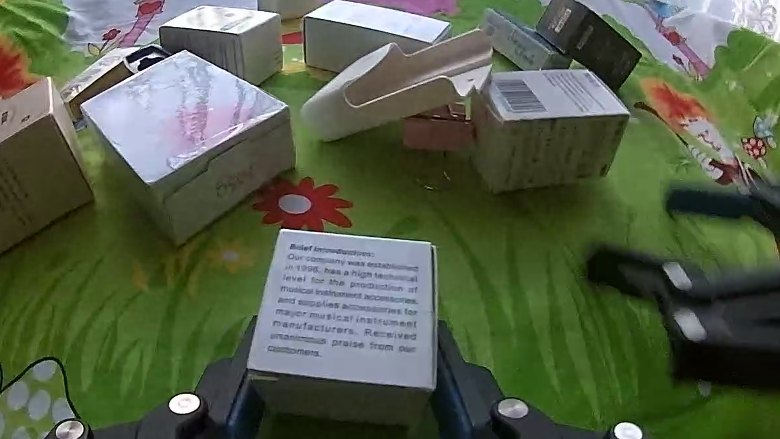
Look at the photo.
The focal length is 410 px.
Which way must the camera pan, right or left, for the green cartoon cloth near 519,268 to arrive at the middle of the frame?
Right.

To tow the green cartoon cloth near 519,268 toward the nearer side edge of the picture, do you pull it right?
Yes.

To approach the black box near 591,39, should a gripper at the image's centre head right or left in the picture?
Right.

